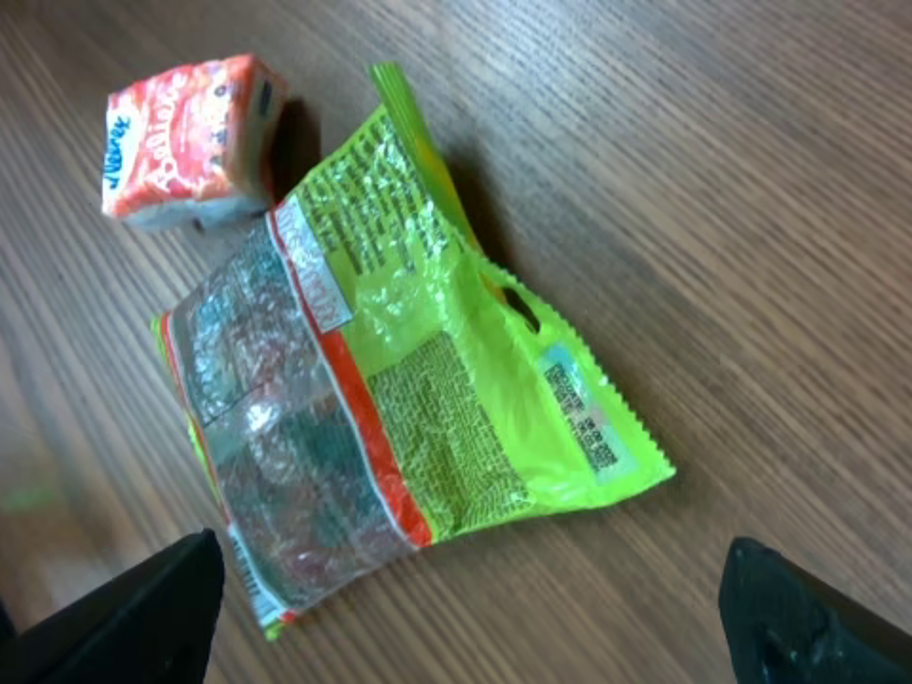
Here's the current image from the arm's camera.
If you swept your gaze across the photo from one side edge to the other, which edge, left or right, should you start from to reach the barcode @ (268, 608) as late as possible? Right
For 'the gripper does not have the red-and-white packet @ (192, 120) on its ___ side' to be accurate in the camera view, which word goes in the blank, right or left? Right
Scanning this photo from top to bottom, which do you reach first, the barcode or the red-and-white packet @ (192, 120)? The red-and-white packet
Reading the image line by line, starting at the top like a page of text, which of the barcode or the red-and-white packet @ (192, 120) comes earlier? The red-and-white packet
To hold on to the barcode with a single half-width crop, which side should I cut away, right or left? Right
